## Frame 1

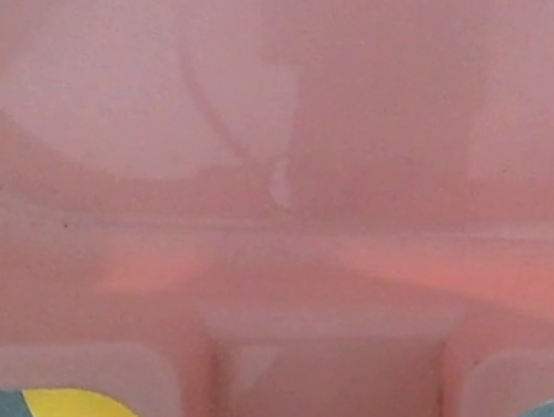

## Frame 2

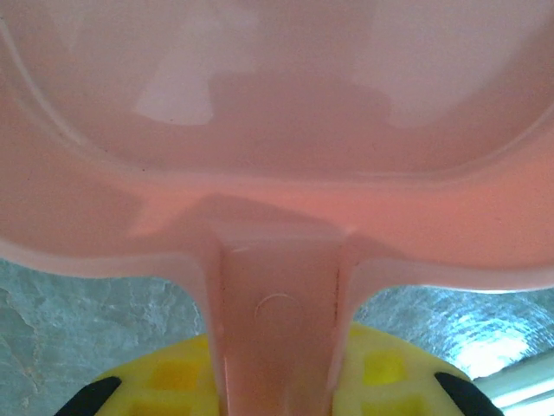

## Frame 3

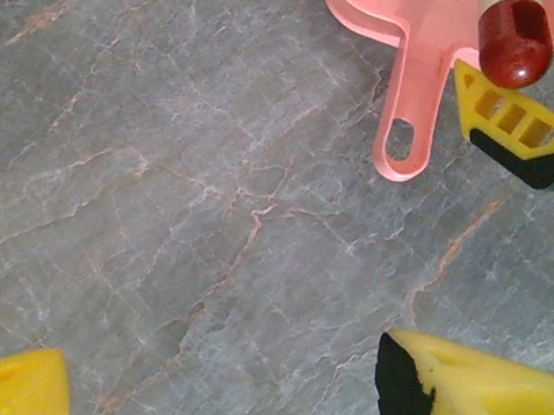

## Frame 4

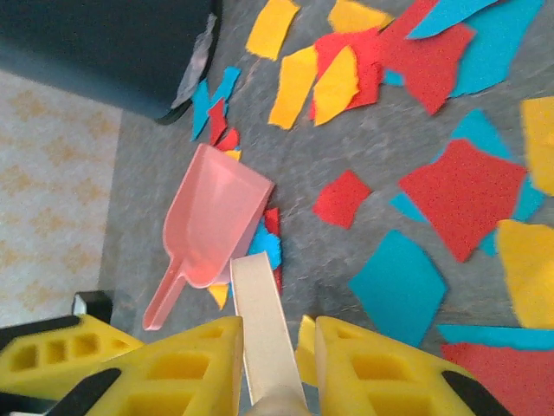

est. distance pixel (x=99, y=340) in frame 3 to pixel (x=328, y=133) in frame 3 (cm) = 16.5
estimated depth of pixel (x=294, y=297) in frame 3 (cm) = 29.1
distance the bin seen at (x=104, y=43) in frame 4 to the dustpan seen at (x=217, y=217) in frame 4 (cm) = 22.9
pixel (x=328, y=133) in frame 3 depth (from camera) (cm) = 29.8
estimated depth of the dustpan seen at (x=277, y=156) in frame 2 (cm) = 8.2
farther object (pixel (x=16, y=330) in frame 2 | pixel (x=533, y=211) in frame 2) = pixel (x=16, y=330) in frame 2
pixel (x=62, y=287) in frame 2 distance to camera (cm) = 13.5
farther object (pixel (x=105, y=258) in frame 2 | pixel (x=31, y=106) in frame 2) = pixel (x=31, y=106) in frame 2
